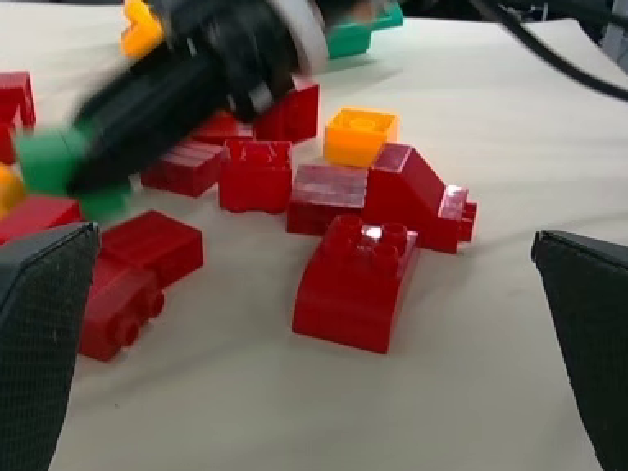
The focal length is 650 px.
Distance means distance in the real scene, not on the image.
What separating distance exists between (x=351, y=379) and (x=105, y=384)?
0.08 meters

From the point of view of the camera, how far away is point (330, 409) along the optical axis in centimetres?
19.7

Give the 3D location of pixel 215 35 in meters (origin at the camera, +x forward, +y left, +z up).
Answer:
(0.232, 0.036, 0.073)

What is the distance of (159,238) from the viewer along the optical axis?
0.24m

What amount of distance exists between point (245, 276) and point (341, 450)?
8.9 centimetres

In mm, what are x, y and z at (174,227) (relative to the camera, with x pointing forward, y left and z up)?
(244, 53, 3)

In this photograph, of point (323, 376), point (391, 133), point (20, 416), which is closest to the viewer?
point (20, 416)

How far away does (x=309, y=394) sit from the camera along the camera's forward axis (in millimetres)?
202

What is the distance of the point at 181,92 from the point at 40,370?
17.9 centimetres

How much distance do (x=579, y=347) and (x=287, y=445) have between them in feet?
0.36

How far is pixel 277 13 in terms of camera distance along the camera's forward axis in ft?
0.76

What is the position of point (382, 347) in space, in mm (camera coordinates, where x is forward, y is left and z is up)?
(216, -22, -37)

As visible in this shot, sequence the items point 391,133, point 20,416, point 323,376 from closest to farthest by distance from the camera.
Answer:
point 20,416
point 323,376
point 391,133

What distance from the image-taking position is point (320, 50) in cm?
24.0

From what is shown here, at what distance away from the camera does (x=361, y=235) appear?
23.7cm

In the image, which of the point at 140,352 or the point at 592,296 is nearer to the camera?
the point at 592,296

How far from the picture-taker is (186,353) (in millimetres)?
214

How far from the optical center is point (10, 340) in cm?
6.8

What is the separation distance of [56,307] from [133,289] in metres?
0.13

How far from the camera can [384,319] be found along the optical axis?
0.21 meters

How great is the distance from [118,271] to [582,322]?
163 millimetres

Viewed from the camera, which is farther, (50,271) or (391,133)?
(391,133)

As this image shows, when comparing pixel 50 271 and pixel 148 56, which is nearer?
pixel 50 271
